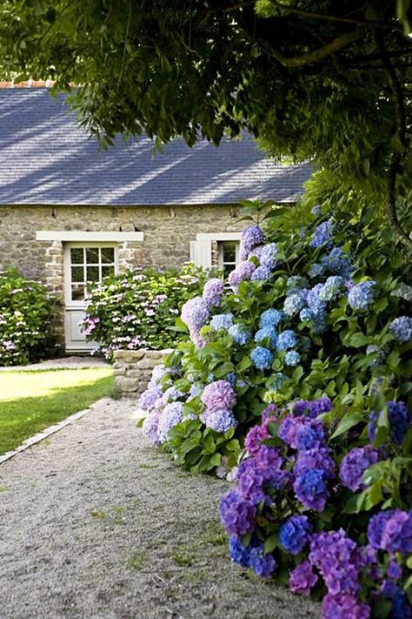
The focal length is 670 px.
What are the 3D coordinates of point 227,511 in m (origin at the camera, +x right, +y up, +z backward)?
(0.07, -0.69, -2.29)

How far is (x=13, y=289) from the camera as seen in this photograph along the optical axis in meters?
11.9

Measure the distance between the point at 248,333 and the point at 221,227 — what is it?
907 cm

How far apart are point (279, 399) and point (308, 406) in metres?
0.41

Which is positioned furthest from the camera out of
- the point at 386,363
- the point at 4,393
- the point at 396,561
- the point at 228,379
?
the point at 4,393

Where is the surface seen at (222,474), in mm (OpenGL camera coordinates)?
(96, -926, -3805)

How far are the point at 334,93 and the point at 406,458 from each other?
70.8 inches

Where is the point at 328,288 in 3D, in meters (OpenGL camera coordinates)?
(0.60, 0.10, -3.33)

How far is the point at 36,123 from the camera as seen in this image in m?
14.3

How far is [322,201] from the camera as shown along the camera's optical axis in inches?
170

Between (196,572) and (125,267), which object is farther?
(125,267)

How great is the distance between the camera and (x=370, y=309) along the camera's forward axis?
3.05m

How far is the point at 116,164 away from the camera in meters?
13.6

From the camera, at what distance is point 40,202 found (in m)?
12.3

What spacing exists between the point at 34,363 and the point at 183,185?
4.36 meters

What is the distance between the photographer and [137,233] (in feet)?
41.4

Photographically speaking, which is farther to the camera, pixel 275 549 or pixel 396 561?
pixel 275 549

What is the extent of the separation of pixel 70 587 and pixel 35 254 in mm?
10784

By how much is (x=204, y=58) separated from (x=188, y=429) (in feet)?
7.07

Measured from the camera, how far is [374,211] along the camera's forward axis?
11.6 ft

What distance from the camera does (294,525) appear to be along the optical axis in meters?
2.24

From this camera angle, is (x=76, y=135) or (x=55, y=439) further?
(x=76, y=135)

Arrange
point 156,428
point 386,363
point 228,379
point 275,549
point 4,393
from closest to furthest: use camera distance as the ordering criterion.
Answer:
point 275,549
point 386,363
point 228,379
point 156,428
point 4,393
